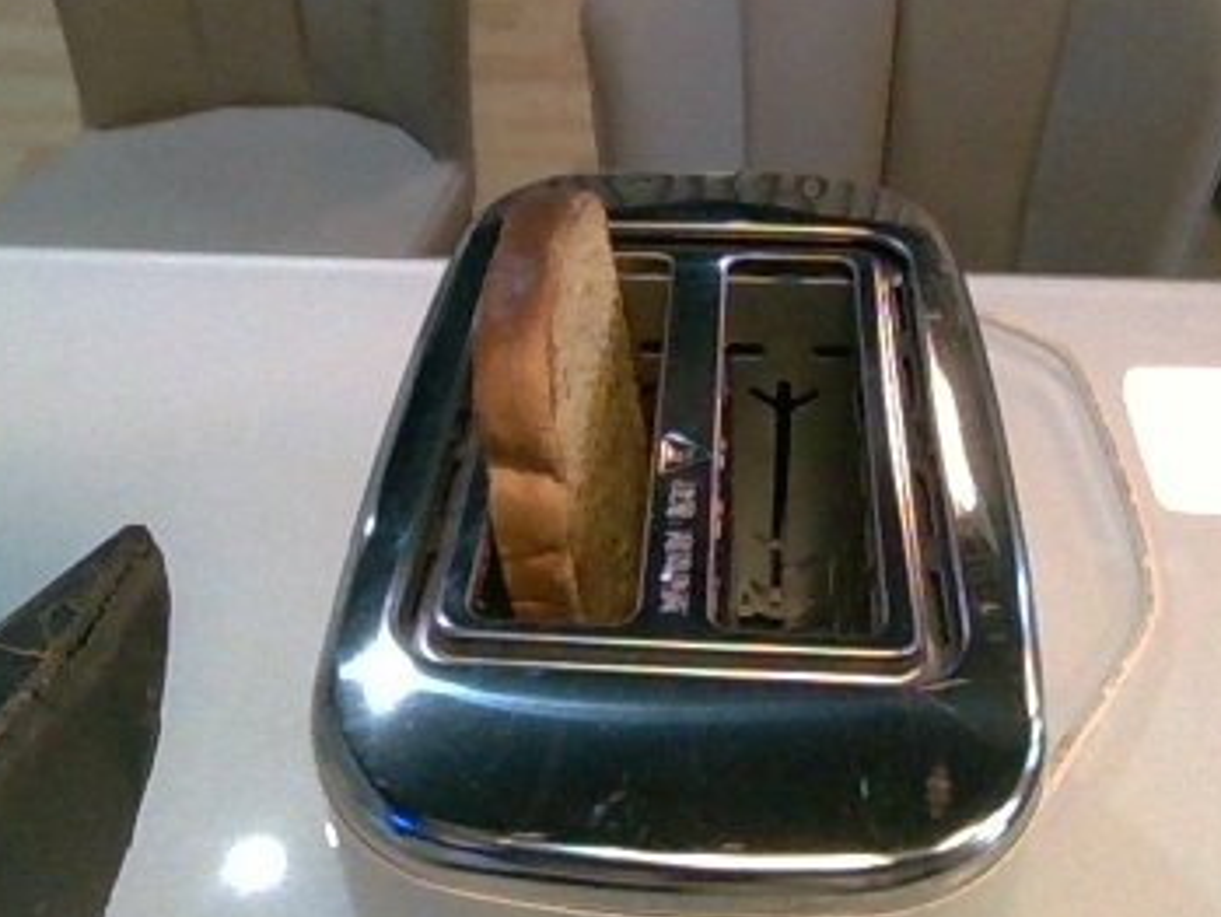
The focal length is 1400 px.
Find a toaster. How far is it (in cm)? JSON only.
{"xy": [673, 852], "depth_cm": 25.9}
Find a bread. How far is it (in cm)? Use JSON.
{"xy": [558, 372], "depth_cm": 32.5}
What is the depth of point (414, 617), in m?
0.305
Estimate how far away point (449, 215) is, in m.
1.381
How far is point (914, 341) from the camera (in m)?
0.383
